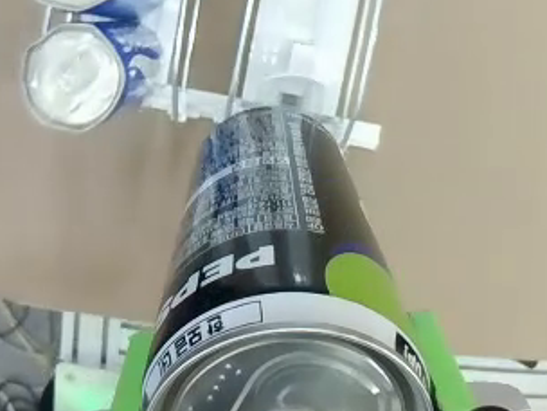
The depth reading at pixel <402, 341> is 11.7 centimeters.
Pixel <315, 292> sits 12.2 centimeters from the camera.
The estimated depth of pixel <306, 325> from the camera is 11.4 centimeters.
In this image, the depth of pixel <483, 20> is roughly 42.8 centimeters.
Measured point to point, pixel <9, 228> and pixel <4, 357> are 115.9 centimeters apart.
